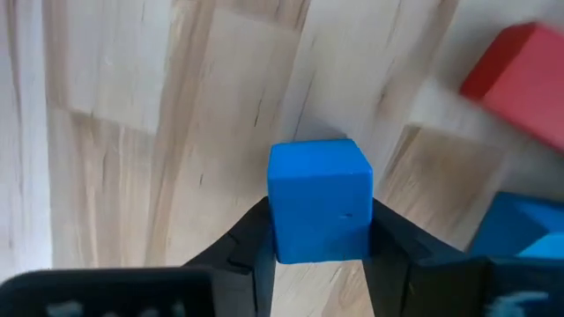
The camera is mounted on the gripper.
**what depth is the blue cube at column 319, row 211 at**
The camera is 3.2in from the blue cube at column 319, row 211.

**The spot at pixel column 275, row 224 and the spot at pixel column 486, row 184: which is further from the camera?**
the spot at pixel column 486, row 184

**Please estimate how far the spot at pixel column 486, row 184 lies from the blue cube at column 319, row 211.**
I get 2.9in.

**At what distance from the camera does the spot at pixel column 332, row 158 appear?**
Around 3.5in.

